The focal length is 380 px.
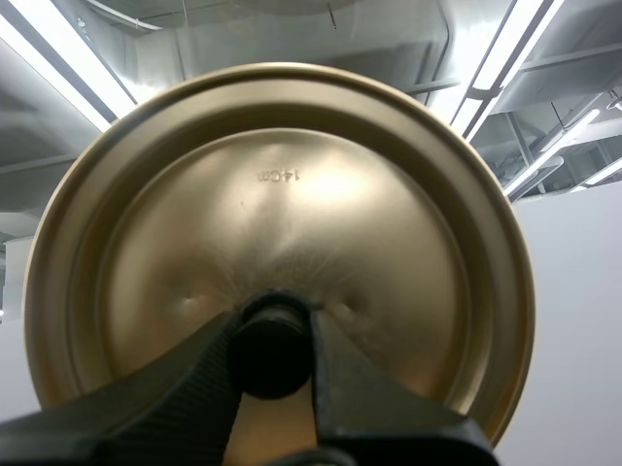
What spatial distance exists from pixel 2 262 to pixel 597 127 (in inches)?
219.75

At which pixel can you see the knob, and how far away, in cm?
[267,350], 11.0 cm

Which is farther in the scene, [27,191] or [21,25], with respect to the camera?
[27,191]

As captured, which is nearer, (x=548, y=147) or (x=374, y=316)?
(x=374, y=316)

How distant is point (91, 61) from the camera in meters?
1.490

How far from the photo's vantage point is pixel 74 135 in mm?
2021

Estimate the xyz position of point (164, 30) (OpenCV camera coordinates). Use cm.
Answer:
(-73.1, -96.4, 178.6)

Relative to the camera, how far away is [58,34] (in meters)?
1.356

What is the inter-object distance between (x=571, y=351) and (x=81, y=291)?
48.3 centimetres

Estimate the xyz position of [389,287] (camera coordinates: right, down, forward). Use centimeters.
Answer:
(2.9, 2.3, 15.4)

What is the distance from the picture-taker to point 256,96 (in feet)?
0.501

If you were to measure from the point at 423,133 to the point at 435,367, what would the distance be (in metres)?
0.096

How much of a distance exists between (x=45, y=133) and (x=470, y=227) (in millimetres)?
2411

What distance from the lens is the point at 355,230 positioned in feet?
0.507

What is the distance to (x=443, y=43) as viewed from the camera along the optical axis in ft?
6.627

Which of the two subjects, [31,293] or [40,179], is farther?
[40,179]

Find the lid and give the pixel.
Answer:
[282, 183]

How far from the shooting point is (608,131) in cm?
380.3

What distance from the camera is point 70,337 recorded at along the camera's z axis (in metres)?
0.148
